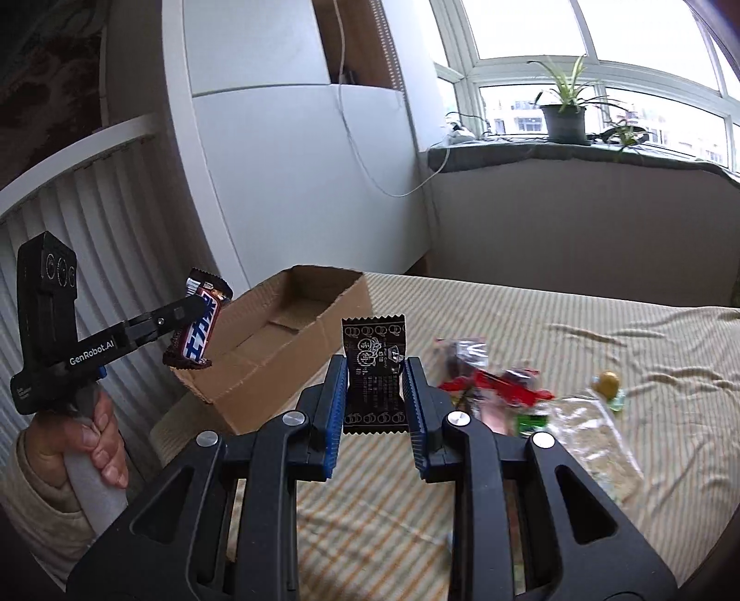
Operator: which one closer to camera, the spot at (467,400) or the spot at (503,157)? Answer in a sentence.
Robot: The spot at (467,400) is nearer the lens.
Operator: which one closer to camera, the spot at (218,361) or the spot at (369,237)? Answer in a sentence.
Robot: The spot at (218,361) is nearer the lens.
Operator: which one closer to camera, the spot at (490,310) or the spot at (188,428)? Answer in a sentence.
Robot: The spot at (188,428) is nearer the lens.
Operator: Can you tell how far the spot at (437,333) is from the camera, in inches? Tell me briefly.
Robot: Roughly 12.9 inches from the viewpoint.
